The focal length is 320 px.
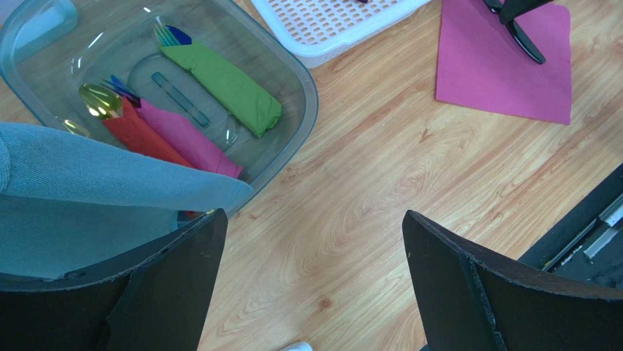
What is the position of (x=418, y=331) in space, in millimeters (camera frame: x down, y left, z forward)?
(190, -128, 390)

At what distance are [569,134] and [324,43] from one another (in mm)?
380

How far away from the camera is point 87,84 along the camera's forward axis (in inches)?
15.71

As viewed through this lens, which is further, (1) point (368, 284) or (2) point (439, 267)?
(1) point (368, 284)

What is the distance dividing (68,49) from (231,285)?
40.3cm

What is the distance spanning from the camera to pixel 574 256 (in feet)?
1.358

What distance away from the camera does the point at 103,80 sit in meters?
0.409

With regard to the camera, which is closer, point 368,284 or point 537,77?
point 368,284

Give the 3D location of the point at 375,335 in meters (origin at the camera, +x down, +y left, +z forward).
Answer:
(0.193, -0.074, 0.388)

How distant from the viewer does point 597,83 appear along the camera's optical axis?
1.538 feet

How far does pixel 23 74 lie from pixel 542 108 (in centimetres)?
73.3

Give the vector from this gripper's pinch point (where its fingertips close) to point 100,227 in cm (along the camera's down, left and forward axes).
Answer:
(1.1, 13.3, 4.4)

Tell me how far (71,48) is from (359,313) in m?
0.537

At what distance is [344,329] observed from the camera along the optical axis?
38.8 centimetres

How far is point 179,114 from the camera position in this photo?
0.425m

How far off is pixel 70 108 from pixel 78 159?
373 mm

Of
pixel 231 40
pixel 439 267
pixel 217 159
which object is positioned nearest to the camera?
pixel 439 267

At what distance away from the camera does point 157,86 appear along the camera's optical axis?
0.435m

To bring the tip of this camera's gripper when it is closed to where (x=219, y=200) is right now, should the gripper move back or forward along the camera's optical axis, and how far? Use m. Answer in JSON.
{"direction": "forward", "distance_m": 0.113}

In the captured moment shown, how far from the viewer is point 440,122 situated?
447mm

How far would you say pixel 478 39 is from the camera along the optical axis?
0.475 metres

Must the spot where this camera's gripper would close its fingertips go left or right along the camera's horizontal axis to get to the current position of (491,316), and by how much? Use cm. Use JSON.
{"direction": "right", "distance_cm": 4.2}

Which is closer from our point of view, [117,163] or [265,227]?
[117,163]

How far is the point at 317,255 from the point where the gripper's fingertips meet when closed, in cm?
26.7

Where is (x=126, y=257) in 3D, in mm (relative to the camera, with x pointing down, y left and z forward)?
(22, 54, 89)

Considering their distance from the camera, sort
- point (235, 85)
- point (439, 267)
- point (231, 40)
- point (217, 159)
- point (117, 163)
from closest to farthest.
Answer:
point (439, 267) → point (117, 163) → point (217, 159) → point (235, 85) → point (231, 40)

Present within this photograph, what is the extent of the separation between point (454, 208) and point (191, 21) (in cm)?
46.1
